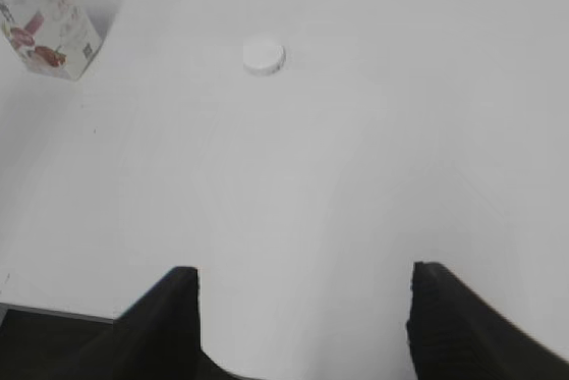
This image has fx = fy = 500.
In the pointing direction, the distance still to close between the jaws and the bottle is 32.5 cm.
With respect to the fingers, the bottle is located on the left.
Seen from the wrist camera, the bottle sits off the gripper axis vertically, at 4.3 cm up.
